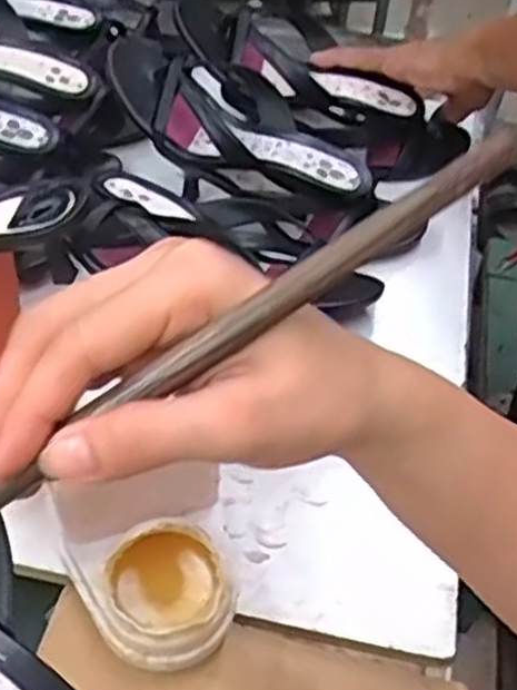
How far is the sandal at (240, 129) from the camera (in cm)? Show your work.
Endpoints: (113, 87), (367, 166)
Real span ≈ 22.1 cm
Apparent span = √((367 − 113)² + (166 − 87)²) = 266 px
Focal length ≈ 850 px
Depth = focal length × real span ÷ apparent span = 850 × 22.1 ÷ 266 = 70.6 cm
